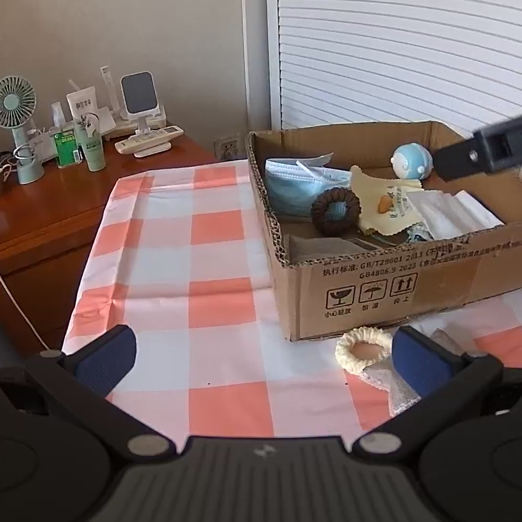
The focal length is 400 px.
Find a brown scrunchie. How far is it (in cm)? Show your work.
Position in the image: (331, 227)
Endpoints: (313, 224), (357, 198)
Size in pixels = √((357 − 313)² + (224 − 198)²) = 51 px
Real size ≈ 4.8 cm
Distance = focal length × real size ÷ size in pixels = 400 × 4.8 ÷ 51 = 37.6 cm
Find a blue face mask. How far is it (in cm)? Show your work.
Position in the image: (293, 182)
Endpoints: (305, 159), (310, 211)
Size in pixels = √((310 − 305)² + (211 − 159)²) = 52 px
Real size ≈ 5.0 cm
Distance = focal length × real size ÷ size in pixels = 400 × 5.0 ÷ 52 = 38.5 cm
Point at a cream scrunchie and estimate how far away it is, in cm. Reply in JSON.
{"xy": [364, 335], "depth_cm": 27.8}
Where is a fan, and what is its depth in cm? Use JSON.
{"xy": [11, 101], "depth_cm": 60.3}
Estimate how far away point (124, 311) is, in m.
0.319
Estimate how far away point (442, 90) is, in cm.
61.2
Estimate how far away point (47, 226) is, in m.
0.545
